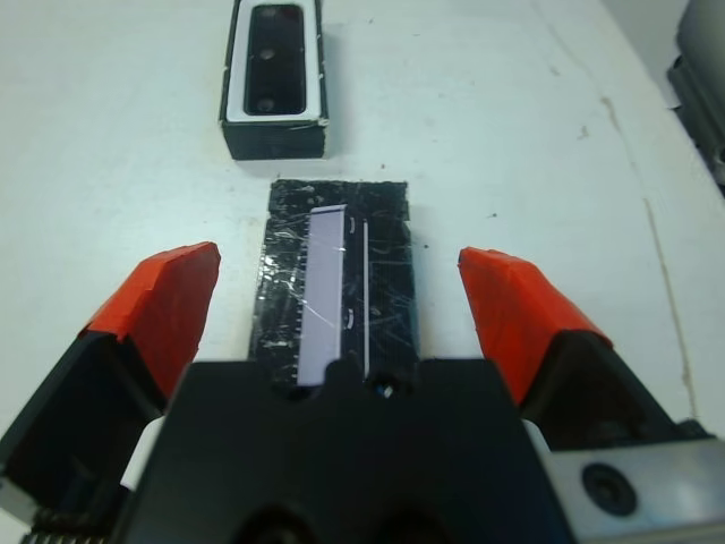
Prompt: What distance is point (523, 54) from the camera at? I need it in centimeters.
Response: 20.2 cm

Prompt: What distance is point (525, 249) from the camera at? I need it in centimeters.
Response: 14.9 cm

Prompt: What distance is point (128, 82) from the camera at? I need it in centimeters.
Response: 19.6 cm

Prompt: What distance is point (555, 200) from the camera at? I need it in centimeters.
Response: 15.9 cm

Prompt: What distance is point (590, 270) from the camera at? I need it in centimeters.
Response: 14.5 cm

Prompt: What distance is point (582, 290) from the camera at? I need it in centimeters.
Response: 14.1 cm

